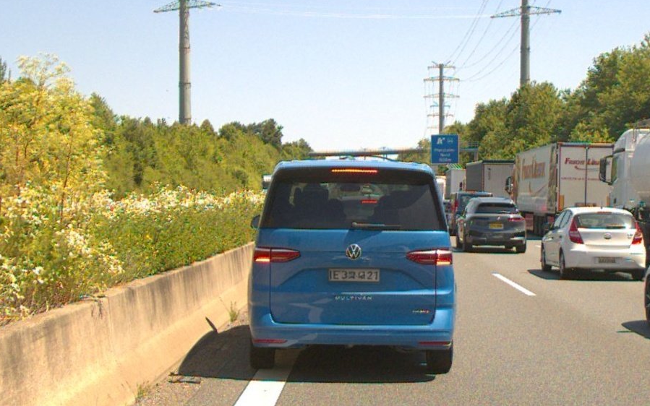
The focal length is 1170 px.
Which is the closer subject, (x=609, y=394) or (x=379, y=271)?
(x=609, y=394)

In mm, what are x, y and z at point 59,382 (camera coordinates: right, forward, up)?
(-1647, 7334, -1064)

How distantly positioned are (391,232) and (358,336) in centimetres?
90

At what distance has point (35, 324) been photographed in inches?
277

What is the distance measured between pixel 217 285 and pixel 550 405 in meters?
6.54

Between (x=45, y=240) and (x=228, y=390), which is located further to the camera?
(x=228, y=390)

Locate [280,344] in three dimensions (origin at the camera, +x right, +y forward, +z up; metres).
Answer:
(-0.38, 10.01, -1.15)

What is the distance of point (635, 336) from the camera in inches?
541

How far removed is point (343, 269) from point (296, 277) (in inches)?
16.3

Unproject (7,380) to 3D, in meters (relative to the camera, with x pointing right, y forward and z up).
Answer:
(-1.71, 6.38, -0.91)

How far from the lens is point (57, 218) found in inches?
389

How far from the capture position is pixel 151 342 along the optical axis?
400 inches

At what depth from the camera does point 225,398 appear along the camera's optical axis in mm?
9137

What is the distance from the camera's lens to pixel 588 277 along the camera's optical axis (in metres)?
25.1

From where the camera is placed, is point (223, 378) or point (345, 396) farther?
point (223, 378)

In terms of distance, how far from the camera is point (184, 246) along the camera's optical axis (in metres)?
12.2

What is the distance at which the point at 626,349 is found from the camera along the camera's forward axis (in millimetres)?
12659

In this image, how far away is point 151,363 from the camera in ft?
32.3

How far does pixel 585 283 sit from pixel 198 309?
11.7 metres

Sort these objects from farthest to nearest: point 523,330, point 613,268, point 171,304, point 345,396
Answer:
point 613,268
point 523,330
point 171,304
point 345,396

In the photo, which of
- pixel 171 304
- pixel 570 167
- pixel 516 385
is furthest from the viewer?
pixel 570 167

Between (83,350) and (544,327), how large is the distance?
26.8 ft

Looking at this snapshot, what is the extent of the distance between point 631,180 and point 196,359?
25098 mm
